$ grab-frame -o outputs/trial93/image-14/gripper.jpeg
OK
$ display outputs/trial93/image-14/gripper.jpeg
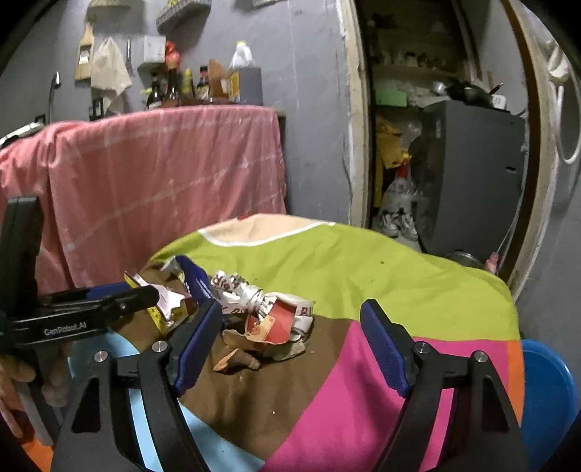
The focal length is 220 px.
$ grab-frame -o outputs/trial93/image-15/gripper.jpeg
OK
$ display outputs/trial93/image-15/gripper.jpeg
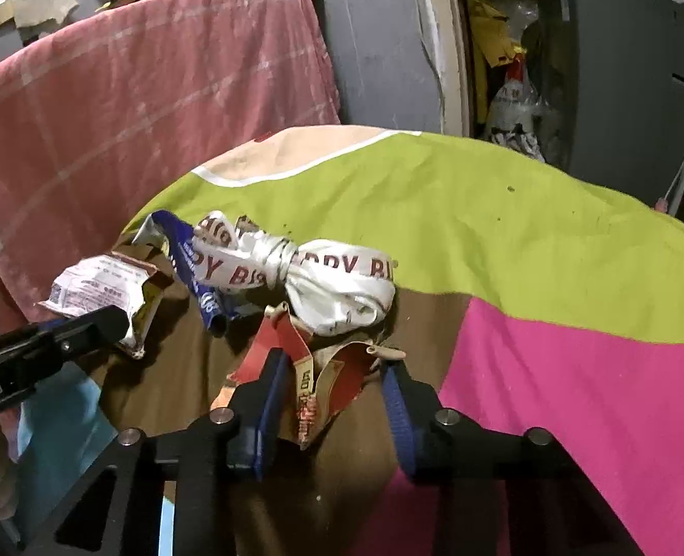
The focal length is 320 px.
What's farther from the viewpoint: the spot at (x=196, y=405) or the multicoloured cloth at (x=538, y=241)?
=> The multicoloured cloth at (x=538, y=241)
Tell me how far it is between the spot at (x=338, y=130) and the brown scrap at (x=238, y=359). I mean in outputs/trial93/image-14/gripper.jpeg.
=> Approximately 64.7cm
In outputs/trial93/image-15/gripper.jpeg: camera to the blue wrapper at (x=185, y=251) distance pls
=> Approximately 15.6cm
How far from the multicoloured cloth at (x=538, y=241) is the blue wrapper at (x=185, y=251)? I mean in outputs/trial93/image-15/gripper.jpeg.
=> Approximately 20.0cm
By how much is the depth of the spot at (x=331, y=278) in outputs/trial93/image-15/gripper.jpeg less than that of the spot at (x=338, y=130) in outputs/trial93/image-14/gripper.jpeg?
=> 47.0cm
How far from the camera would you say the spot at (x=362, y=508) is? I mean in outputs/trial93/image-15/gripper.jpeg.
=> Approximately 8.7cm
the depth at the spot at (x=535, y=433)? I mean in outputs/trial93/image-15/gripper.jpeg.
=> Approximately 6.6cm
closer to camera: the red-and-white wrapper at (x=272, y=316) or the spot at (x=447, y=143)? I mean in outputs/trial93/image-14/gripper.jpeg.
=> The red-and-white wrapper at (x=272, y=316)
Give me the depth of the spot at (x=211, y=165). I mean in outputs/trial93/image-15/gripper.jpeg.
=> Approximately 26.4cm
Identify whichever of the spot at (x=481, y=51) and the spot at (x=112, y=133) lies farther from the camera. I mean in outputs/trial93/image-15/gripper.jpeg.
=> The spot at (x=481, y=51)
